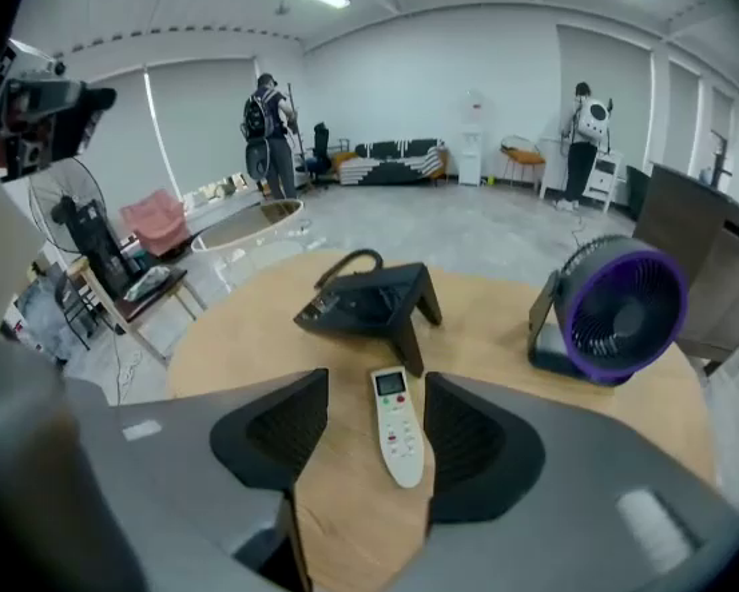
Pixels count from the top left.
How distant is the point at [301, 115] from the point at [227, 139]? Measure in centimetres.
I'd say 158 cm.
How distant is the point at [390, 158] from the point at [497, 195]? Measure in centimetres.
I'd say 185 cm.
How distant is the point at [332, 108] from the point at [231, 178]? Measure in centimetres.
I'd say 215 cm.
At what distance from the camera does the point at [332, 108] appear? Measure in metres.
The camera is 2.73 m from the point at [332, 108].
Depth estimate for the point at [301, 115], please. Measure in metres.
It's about 2.87 m away.
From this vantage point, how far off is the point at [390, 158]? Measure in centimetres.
Close to 288 cm.
